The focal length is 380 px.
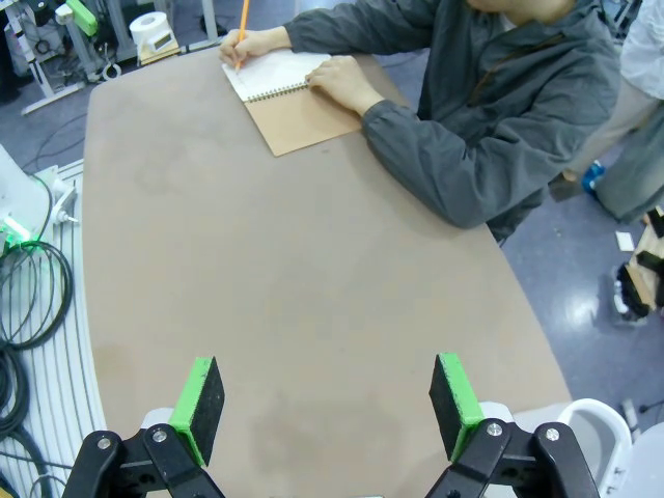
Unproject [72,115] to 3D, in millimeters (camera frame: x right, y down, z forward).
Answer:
(-1576, -869, 1771)

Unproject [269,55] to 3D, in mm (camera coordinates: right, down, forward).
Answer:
(-129, -414, 682)

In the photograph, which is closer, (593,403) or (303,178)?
(593,403)

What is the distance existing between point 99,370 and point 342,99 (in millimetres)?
550

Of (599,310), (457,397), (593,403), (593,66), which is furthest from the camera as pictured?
(599,310)

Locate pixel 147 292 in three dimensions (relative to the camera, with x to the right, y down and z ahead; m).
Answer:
(-0.247, 0.043, 0.461)

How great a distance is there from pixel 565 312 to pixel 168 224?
1.65m

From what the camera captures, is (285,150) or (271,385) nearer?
(271,385)

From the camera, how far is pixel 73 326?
0.57 m

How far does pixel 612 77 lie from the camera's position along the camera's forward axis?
0.39 m

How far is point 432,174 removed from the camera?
49.5 centimetres

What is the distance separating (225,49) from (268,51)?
3.48 inches

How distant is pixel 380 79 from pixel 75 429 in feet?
2.79

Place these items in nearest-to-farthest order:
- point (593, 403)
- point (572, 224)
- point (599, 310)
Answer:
point (593, 403), point (599, 310), point (572, 224)

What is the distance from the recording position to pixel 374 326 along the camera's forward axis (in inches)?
18.30

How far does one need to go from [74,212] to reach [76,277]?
0.526 ft

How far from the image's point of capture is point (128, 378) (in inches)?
16.14

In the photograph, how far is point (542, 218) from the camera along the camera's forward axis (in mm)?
1681

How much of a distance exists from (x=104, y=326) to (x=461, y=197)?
1.675 ft

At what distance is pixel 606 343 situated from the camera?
4.662 ft

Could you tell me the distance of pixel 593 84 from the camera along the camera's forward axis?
0.39 m

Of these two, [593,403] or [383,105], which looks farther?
[383,105]

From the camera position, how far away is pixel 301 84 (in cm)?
64.3
